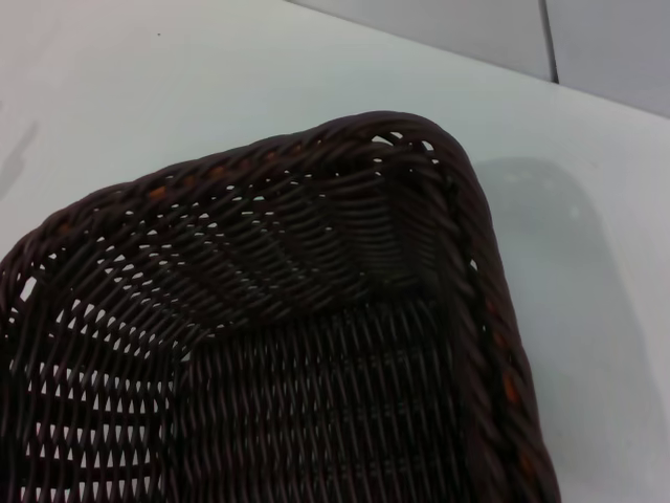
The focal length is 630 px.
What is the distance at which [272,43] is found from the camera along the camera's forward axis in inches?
15.31

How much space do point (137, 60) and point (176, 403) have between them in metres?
0.246

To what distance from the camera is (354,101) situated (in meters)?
0.354

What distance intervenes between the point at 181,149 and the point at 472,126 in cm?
17.4

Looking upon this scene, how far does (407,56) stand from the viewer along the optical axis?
35.4 centimetres

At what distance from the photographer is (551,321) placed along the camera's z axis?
0.923 feet

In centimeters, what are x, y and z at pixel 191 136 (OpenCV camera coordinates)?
(-9.2, -7.0, 38.6)

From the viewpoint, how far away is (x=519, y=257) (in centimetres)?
29.7

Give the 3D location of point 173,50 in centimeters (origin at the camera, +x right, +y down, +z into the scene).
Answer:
(-11.0, -13.2, 41.7)

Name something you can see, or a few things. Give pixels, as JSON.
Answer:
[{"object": "basket", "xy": [313, 141]}]

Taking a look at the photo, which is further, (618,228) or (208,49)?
(208,49)

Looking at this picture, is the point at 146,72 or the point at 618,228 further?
the point at 146,72

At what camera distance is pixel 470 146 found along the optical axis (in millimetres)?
325

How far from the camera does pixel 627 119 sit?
0.303 m

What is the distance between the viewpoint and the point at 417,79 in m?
0.347

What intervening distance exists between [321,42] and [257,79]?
0.146 ft

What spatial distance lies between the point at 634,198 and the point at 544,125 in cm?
5.7

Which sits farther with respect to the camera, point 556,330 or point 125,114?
point 125,114
